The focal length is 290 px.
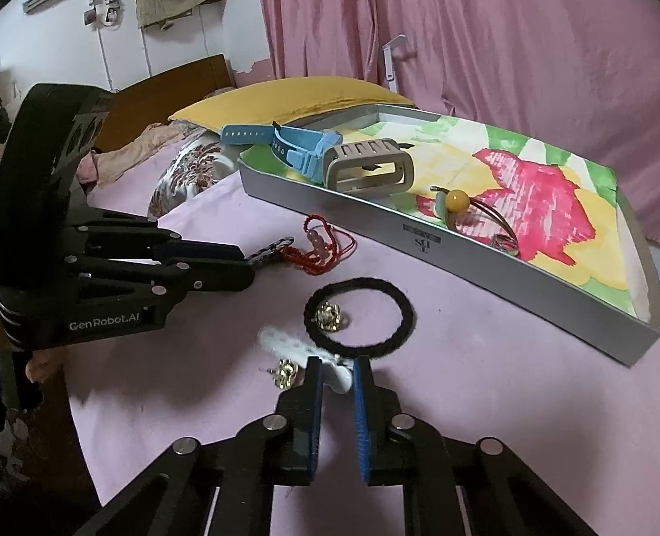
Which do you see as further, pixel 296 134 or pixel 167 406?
pixel 296 134

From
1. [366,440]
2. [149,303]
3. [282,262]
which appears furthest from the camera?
[282,262]

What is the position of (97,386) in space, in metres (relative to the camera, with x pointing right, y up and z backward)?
(-0.146, -0.070, -0.128)

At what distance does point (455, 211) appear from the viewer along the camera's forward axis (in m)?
0.188

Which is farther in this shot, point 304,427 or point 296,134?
point 296,134

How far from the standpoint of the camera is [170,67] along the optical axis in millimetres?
1691

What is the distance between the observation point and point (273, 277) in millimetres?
179

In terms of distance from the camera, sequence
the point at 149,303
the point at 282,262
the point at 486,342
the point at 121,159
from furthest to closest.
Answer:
the point at 121,159
the point at 282,262
the point at 486,342
the point at 149,303

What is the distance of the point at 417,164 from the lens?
276mm

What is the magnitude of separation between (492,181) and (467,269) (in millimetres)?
155

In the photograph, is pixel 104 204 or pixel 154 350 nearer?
pixel 154 350

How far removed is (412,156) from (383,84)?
1.232 meters

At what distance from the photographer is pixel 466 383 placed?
11.8cm

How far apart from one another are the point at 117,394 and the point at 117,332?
0.063 m

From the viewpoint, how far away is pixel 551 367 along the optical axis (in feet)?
0.376

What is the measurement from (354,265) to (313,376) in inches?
3.61

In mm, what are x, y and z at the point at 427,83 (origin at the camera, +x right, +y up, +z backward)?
(447, 870, -1109)

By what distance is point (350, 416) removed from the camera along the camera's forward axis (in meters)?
0.113

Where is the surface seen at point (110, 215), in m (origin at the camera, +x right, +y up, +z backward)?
(-0.150, 0.039, -0.157)

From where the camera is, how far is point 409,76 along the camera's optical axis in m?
1.142

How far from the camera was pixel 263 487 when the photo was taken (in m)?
0.050

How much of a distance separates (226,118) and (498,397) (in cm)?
64.1

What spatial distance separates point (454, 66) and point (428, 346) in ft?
4.360
